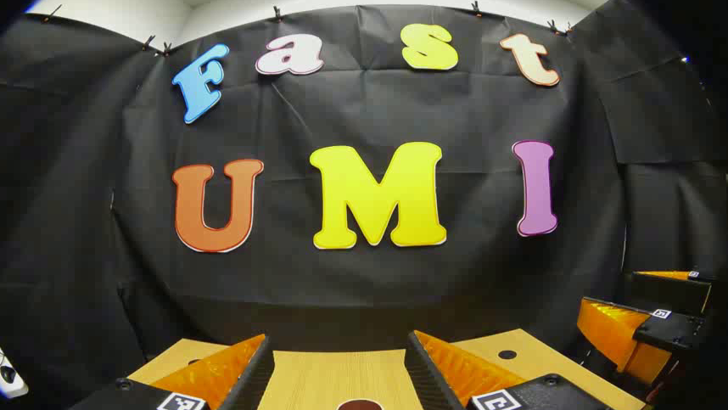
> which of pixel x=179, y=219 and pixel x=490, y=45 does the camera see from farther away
Between pixel x=179, y=219 and pixel x=490, y=45, the object deeper in the scene is pixel x=490, y=45.
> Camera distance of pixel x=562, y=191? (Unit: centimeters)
The distance from the camera to pixel x=562, y=191 is 60.9 cm.
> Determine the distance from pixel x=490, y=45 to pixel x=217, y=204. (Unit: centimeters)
Measured in 3D, the distance from pixel x=490, y=45 to pixel x=217, y=204 is 103.7 cm.
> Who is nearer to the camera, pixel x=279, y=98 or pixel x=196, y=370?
Looking at pixel x=279, y=98 and pixel x=196, y=370, what sits nearer the lens is pixel x=196, y=370.
